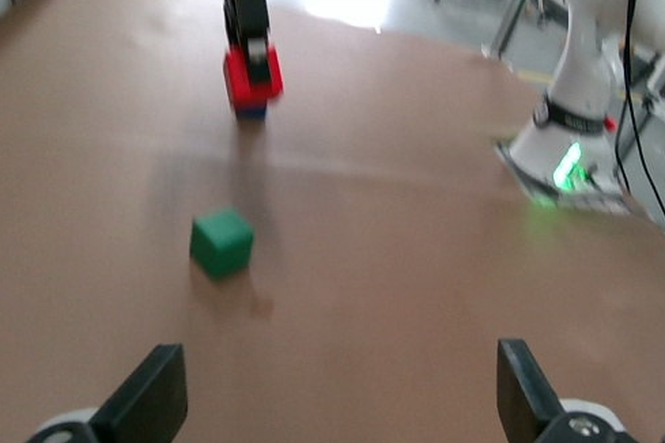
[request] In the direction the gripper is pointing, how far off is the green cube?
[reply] The green cube is 39.4cm ahead.
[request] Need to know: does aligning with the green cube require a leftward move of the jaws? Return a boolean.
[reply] true
